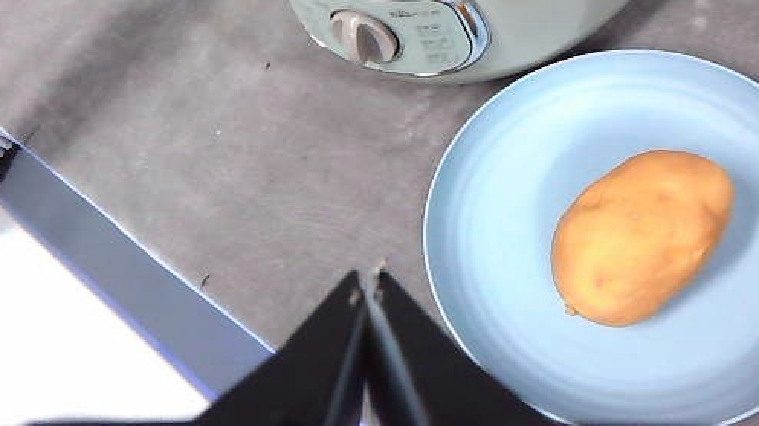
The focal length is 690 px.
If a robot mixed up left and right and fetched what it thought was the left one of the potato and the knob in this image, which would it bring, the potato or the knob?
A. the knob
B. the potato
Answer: B
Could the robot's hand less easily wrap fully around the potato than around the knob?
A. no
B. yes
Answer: B
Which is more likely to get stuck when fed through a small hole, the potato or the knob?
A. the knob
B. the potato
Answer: B
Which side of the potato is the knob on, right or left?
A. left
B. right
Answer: A
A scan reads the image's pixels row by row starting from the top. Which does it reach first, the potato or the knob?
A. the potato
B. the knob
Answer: B
